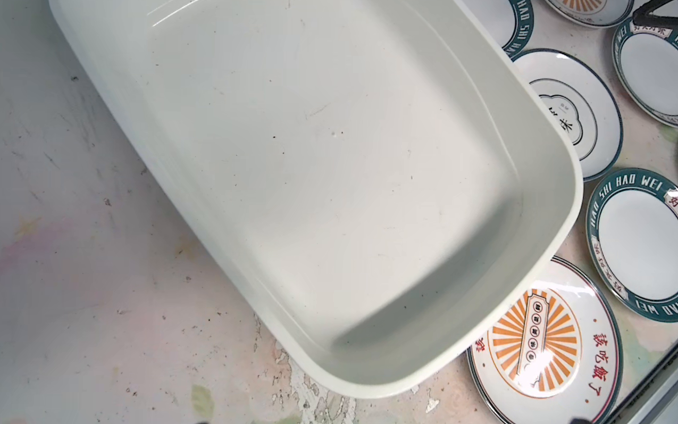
Pick the nearer of point (109, 94) and point (475, 83). Reply in plain English.
Between point (109, 94) and point (475, 83), the one more in the foreground is point (109, 94).

What's the camera's distance to point (534, 269)? Reply in plain English.
In this image, the depth of point (534, 269) is roughly 28.9 cm.

How far into the scene is point (5, 80), counting from the camera? Reply in plain English.
Point (5, 80) sits 40.6 cm from the camera.

How far away does point (473, 170) sit from the point where this was shot? Reply in plain English.
Point (473, 170) sits 40.7 cm from the camera.

How far away does point (433, 31) sit from the point where this was shot? Reply in plain English.
The depth at point (433, 31) is 40.8 cm.

For this image, determine the depth of point (115, 181). Reply in plain English.
From where the picture was taken, point (115, 181) is about 38.3 cm away.

